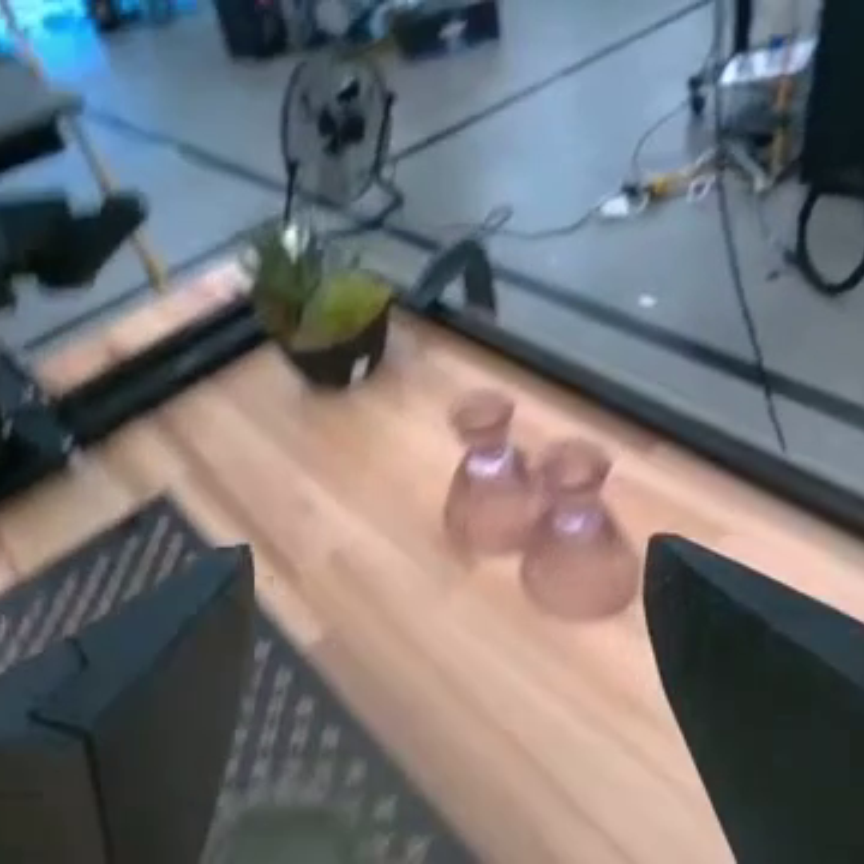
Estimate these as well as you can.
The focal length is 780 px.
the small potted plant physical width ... 8.5 centimetres
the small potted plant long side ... 12.6 centimetres
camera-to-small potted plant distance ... 62.1 centimetres
